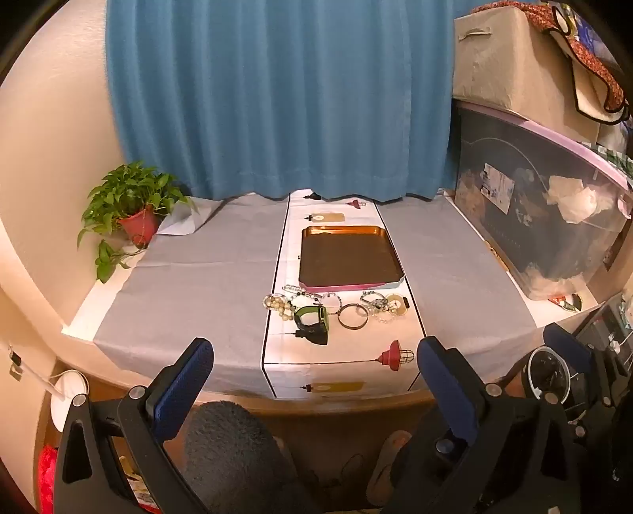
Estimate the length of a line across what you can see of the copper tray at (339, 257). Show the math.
Physical size: about 26.3 cm
Edges: (300, 258), (397, 258)
Size in pixels = 397 - 300 = 97 px
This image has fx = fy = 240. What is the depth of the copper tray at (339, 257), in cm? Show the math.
Depth = focal length * physical size / size in pixels = 240 * 26.3 / 97 = 65.1 cm
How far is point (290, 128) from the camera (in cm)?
75.5
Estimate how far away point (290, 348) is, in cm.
44.9
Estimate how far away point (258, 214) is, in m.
0.851
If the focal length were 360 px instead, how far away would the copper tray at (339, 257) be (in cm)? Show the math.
Depth = focal length * physical size / size in pixels = 360 * 26.3 / 97 = 97.6 cm
